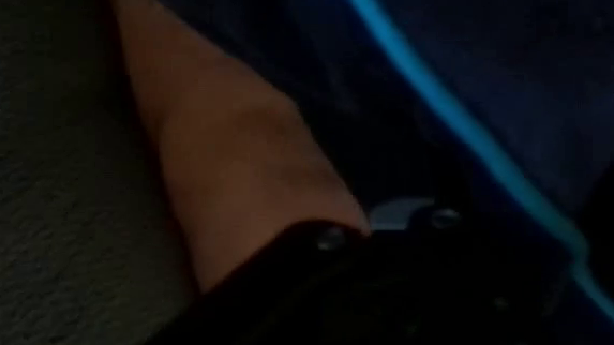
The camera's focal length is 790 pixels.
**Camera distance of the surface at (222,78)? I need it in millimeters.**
253

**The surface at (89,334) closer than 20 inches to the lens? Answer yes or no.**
yes

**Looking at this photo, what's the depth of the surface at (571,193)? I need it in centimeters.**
12.0

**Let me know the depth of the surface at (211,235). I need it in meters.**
0.257

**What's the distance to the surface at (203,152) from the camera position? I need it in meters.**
0.257

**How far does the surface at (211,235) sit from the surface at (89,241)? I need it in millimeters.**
39

